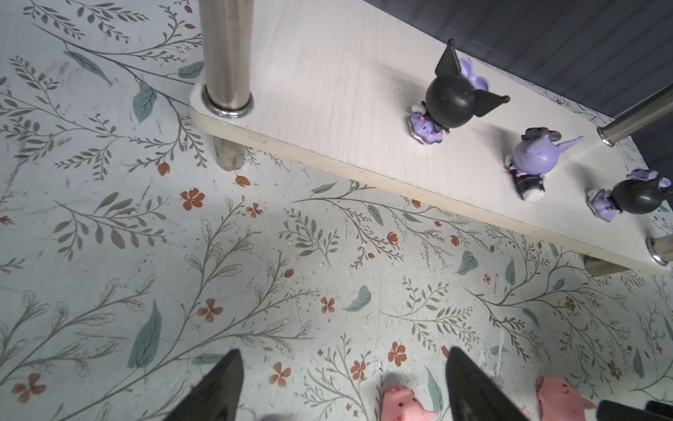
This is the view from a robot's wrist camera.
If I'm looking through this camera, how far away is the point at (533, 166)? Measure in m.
0.224 m
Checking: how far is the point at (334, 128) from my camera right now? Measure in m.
0.194 m
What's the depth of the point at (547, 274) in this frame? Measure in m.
0.307 m
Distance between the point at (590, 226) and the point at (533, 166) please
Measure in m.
0.107 m
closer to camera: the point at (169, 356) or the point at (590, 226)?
The point at (169, 356)
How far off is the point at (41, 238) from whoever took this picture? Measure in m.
0.167 m
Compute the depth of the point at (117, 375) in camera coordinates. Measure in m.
0.154 m
